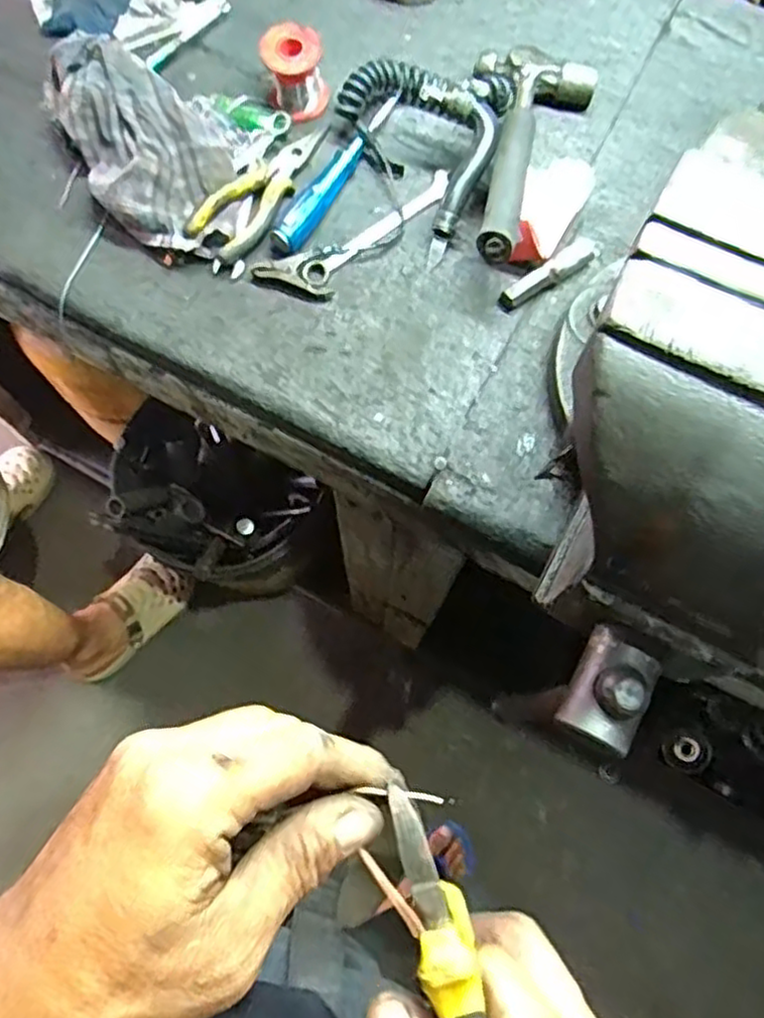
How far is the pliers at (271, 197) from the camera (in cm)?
60.0
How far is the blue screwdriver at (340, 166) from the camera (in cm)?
61.4
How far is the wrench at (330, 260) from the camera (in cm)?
59.8
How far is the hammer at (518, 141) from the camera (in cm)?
57.8
